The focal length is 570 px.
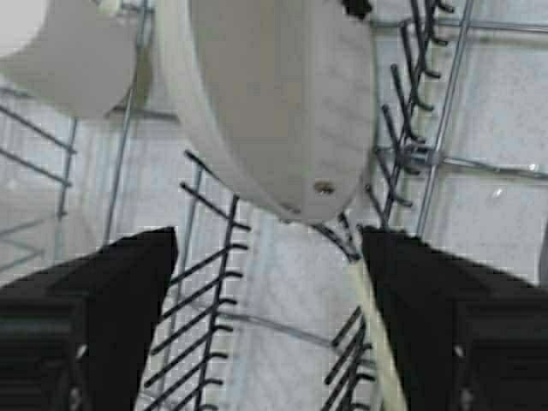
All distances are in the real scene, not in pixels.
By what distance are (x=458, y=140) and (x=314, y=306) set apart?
5.46 inches

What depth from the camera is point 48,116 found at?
46.7cm

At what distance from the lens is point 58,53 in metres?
0.354

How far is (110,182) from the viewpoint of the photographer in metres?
0.452

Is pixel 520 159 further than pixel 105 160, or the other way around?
pixel 105 160

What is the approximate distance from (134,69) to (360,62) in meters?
0.171

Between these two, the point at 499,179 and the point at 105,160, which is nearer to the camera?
the point at 499,179

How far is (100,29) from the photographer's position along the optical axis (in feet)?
1.234

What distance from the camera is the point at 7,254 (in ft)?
1.228

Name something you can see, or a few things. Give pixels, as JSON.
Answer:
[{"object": "pan", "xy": [274, 103]}]

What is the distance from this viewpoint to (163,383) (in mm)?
421

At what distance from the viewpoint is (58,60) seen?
35.8cm

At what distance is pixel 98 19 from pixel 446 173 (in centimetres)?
24.5

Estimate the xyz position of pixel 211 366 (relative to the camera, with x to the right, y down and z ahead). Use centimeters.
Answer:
(-4.5, 10.3, 40.5)

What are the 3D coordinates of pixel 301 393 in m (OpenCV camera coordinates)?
(0.018, 0.114, 0.380)

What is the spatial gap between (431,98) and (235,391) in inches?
9.31

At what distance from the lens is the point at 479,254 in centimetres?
33.3
